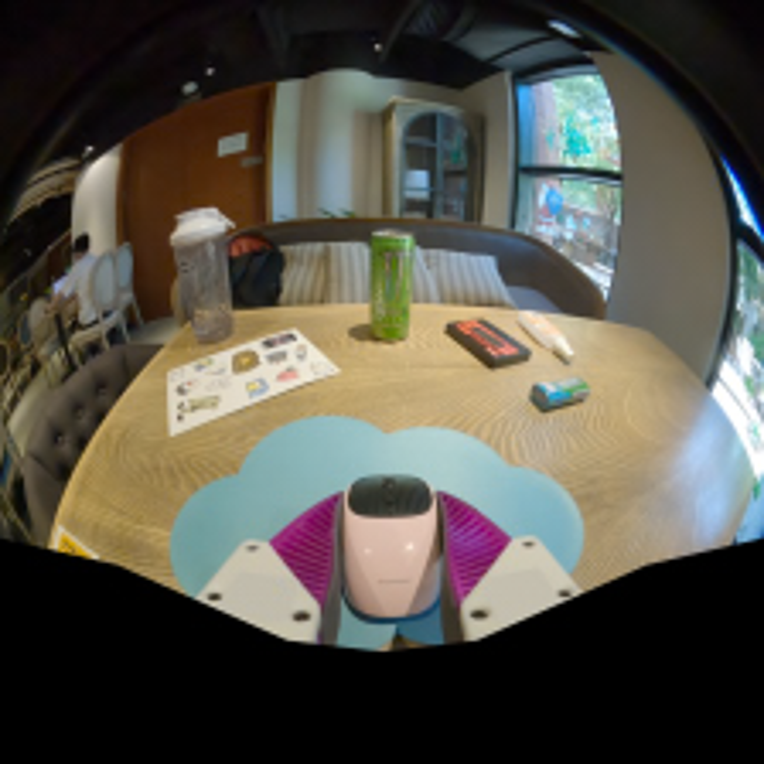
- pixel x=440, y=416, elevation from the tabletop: 0.0 inches
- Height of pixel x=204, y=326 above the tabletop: 1.2 inches
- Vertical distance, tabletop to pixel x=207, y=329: 1.0 inches
